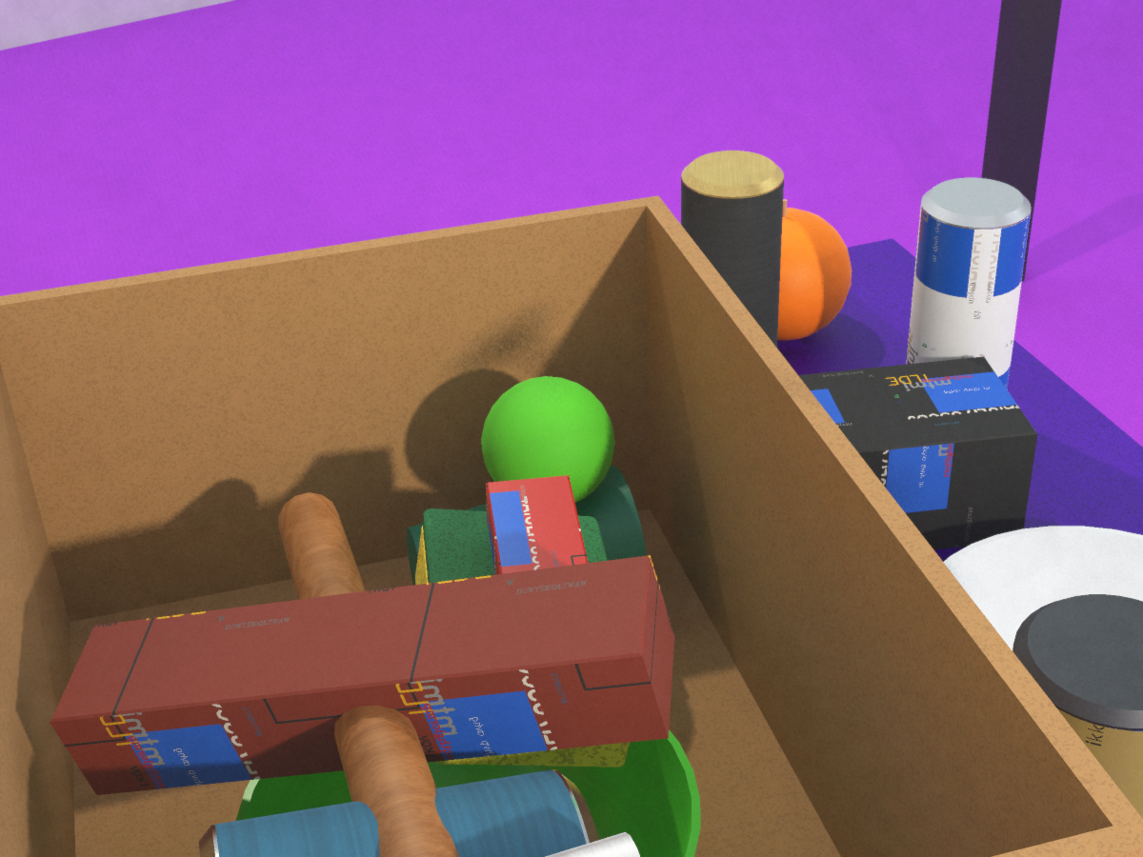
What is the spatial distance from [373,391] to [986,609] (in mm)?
292

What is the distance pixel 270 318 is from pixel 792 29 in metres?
2.807

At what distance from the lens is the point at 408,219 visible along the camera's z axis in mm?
2635

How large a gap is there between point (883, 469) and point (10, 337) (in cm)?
38.9

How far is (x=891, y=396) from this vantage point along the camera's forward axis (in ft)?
2.549

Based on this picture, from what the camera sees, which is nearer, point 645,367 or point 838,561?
point 838,561

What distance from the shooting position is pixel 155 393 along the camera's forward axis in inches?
27.56

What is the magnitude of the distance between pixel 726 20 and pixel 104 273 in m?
1.502

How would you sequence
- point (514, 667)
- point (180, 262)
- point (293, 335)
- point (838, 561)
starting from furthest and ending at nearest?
point (180, 262), point (293, 335), point (838, 561), point (514, 667)

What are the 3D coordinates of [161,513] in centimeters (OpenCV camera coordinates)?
(-18.6, 3.9, 73.3)

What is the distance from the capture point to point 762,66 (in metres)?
3.157

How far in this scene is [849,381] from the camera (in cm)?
79.0

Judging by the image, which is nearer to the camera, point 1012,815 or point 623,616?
point 1012,815

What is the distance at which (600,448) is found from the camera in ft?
2.207

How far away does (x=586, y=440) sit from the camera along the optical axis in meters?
0.667

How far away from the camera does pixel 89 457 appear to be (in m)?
0.707

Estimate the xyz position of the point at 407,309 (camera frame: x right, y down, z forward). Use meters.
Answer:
(-0.073, -0.052, 0.712)
